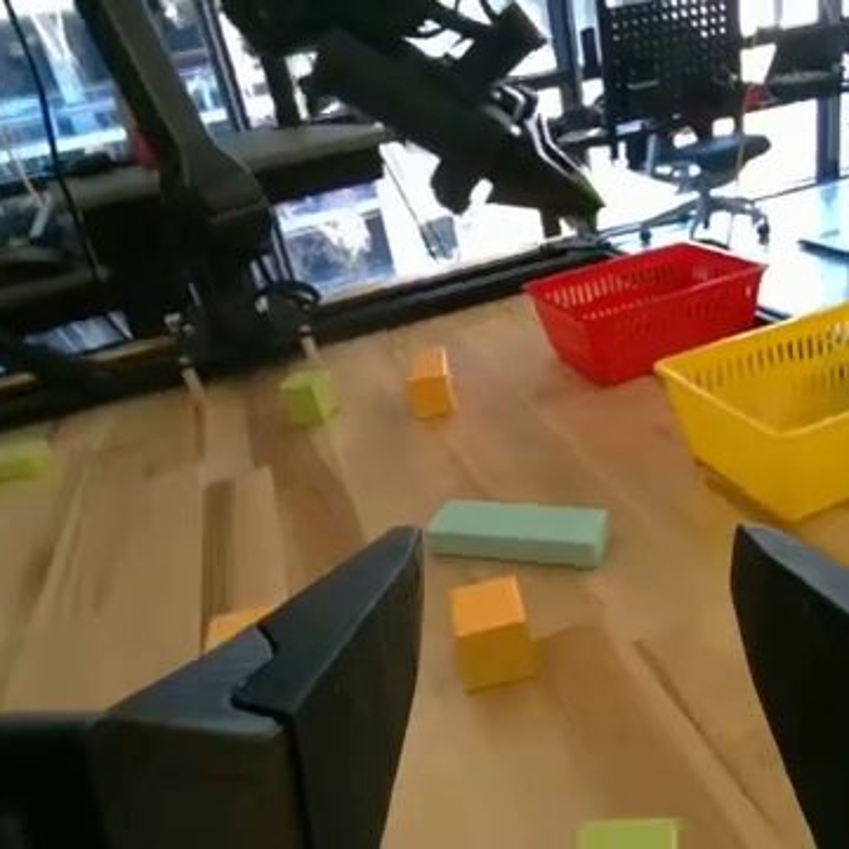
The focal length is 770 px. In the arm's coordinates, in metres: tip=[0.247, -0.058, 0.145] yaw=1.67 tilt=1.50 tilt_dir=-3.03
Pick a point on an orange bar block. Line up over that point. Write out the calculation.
Orange bar block: pixel (430, 385)
Going straight down, the gripper lands: below the image
Error right in the image ≈ -0.090 m
Error up in the image ≈ 0.405 m
Image right, in the arm's axes = (cos(yaw), sin(yaw)) = (cos(1.67), sin(1.67)) = (-0.099, 0.995)
Image up, in the arm's axes = (-sin(yaw), cos(yaw)) = (-0.995, -0.099)
Move = error right × image right + error up × image up = -0.090 × (-0.099, 0.995) + 0.405 × (-0.995, -0.099) = (-0.394, -0.130) m
Goal = tip + move = (0.247, -0.058) + (-0.394, -0.130) = (-0.147, -0.188) m
Length of the move = √((-0.394)² + (-0.130)²) = 0.415 m
Lined up to begin with (within 0.02 m)? 0.415 ≥ 0.02, so no
